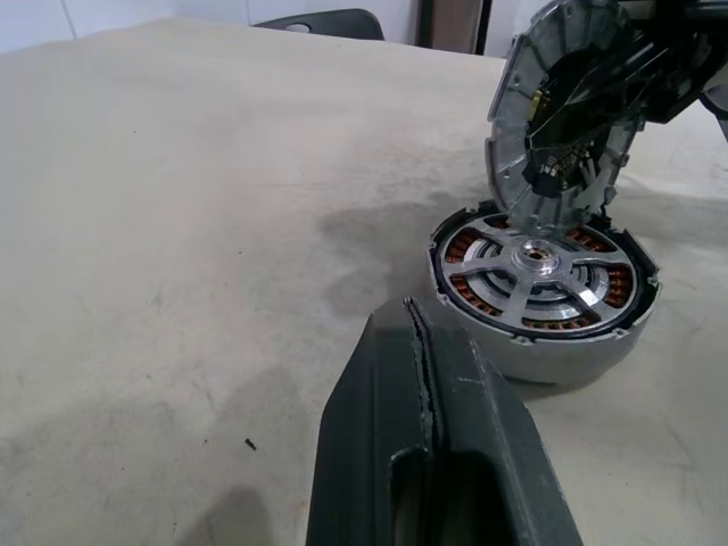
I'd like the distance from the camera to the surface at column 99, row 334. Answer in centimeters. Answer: 17.1cm
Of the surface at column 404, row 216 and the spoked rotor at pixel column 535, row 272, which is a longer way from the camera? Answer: The surface at column 404, row 216
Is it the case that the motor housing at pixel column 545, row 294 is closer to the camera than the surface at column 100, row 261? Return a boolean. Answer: True
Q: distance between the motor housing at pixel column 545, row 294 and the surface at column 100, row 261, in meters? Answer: 0.194m
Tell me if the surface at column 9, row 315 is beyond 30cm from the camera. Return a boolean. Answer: False
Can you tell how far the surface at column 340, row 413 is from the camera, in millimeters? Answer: 69mm
